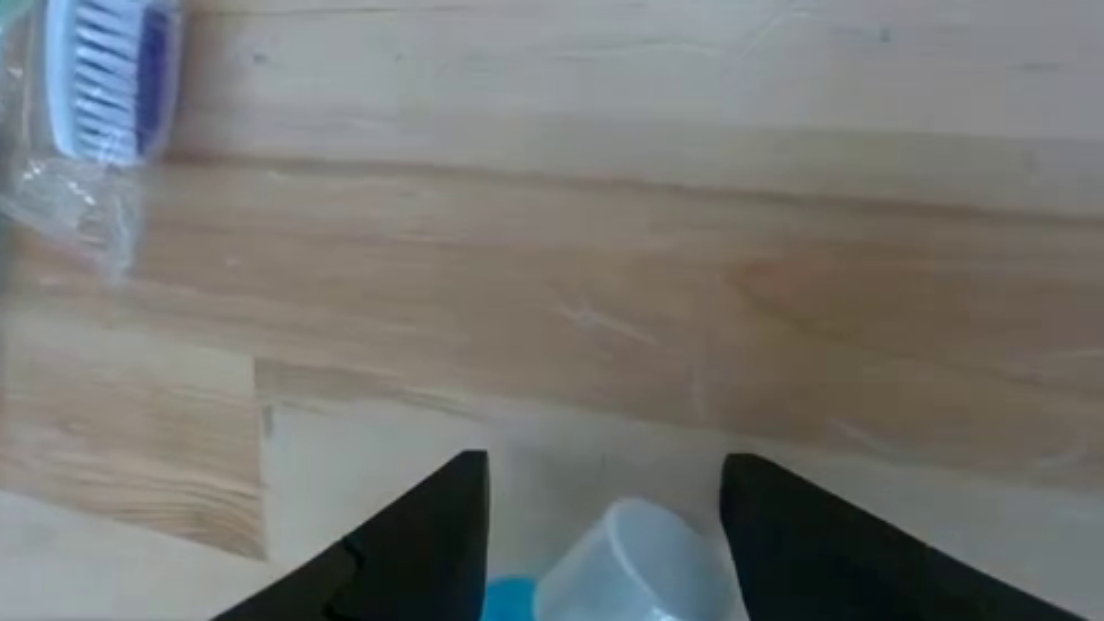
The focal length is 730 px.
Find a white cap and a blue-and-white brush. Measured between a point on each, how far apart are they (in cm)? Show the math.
White cap: at (633, 593), depth ~ 10.0 cm
Blue-and-white brush: at (117, 18), depth ~ 11.0 cm
Offset in the image plane ~ 11.4 cm
Depth offset = 11.0 - 10.0 = 1.0 cm
Straight-line distance = sqrt(offset in the image plane**2 + depth offset**2) = sqrt(11.4**2 + 1.0**2) = 11.4 cm
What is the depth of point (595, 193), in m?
0.101
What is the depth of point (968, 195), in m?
0.087
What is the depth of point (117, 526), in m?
0.152
